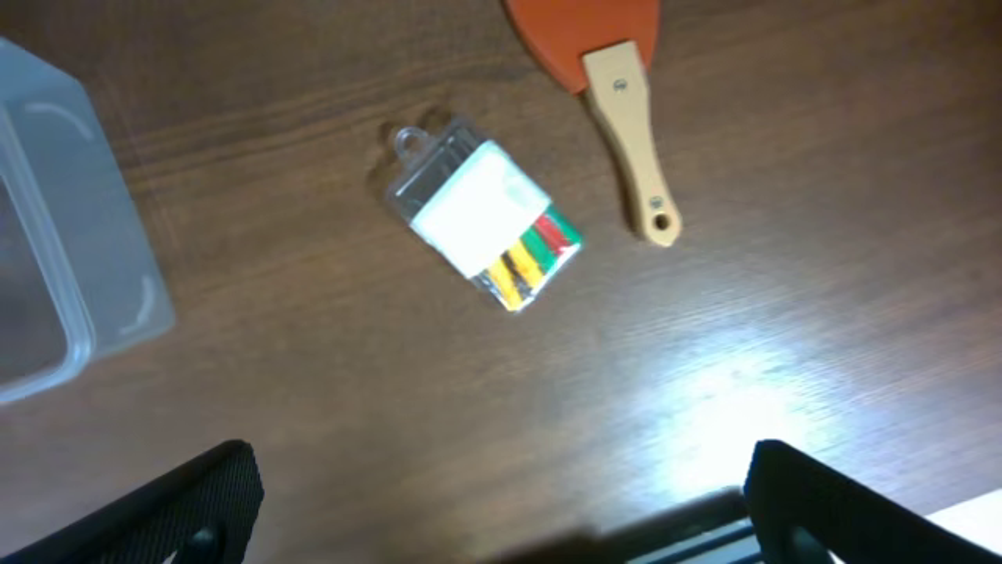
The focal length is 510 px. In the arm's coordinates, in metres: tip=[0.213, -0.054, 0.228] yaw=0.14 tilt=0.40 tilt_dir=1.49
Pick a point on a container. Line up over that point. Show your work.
Container: pixel (85, 300)
Spot straight below the gripper: (463, 319)
Offset right in the image ≈ -0.177 m
Offset up in the image ≈ 0.019 m
Image right, in the arm's axes = (cos(yaw), sin(yaw)) = (cos(0.14), sin(0.14)) = (0.990, 0.140)
Image up, in the arm's axes = (-sin(yaw), cos(yaw)) = (-0.140, 0.990)
Move = offset right × image right + offset up × image up = -0.177 × (0.990, 0.140) + 0.019 × (-0.140, 0.990) = (-0.178, -0.006) m
Target = tip + move = (0.213, -0.054) + (-0.178, -0.006) = (0.035, -0.060) m
Distance to move = √((-0.178)² + (-0.006)²) = 0.178 m
Lined up before the move (within 0.02 m)? 0.178 ≥ 0.02, so no
